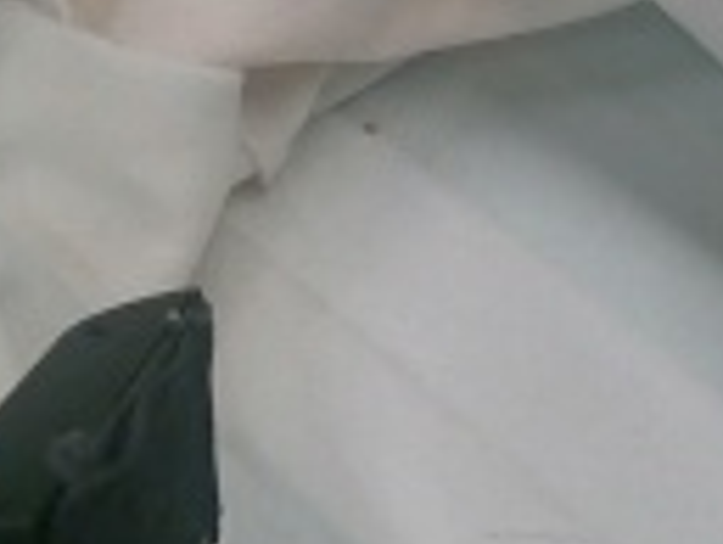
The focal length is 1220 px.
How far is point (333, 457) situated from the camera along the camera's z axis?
0.22 metres

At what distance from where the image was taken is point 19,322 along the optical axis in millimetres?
191

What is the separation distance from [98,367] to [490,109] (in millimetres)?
185

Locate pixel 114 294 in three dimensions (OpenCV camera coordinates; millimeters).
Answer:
(-40, 4, 206)

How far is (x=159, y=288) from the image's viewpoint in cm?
21.0

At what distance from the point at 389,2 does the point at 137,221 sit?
0.07 meters

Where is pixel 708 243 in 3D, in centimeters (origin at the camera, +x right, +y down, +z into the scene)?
(6.9, -0.6, 23.7)

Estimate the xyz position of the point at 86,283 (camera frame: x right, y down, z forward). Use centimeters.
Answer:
(-4.5, 0.2, 20.6)

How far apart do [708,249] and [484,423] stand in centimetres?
5.9

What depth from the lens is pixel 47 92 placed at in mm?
214

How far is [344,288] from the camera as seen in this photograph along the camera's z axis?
242 mm

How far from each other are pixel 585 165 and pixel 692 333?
45mm

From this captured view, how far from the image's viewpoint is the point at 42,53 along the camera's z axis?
0.713 ft

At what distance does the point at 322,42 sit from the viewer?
9.11 inches

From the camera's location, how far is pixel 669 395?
22.0cm

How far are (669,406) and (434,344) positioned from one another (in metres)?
0.05

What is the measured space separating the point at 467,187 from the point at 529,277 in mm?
26

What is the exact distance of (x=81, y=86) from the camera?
214 millimetres
